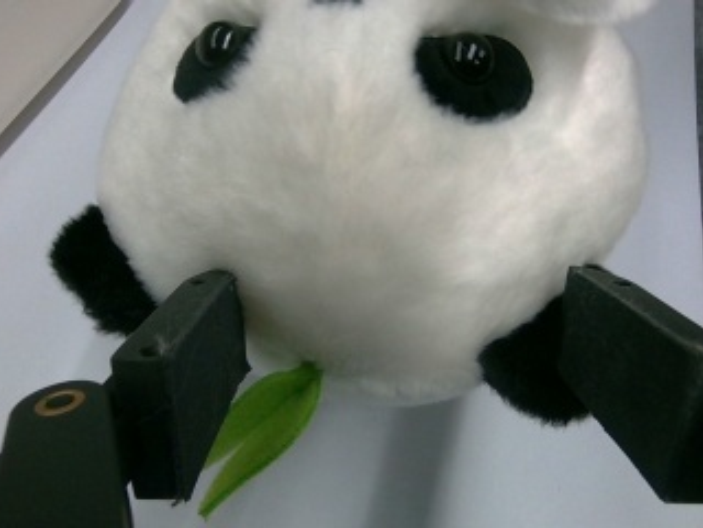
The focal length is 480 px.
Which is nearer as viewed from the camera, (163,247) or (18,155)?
(163,247)

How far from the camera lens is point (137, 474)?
69 millimetres

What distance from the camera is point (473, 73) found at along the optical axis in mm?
93

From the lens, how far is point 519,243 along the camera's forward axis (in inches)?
3.86

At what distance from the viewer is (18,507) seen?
0.152 ft

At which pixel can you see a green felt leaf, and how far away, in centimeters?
(262, 434), 10.3 centimeters

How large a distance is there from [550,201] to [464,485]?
107mm

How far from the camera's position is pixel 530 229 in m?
0.10

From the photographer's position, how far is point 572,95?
0.10m

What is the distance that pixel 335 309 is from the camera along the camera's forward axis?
107 mm

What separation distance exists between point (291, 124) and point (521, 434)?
0.14 m

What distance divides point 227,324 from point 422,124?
0.177 feet

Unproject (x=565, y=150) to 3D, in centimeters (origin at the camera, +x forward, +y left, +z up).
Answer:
(9.7, -4.4, 2.3)

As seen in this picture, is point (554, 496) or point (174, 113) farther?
point (554, 496)

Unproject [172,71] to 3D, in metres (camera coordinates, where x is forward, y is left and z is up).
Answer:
(0.090, 0.034, 0.036)

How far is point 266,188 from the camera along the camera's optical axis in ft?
0.32

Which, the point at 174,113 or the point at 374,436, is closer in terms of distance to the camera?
the point at 174,113
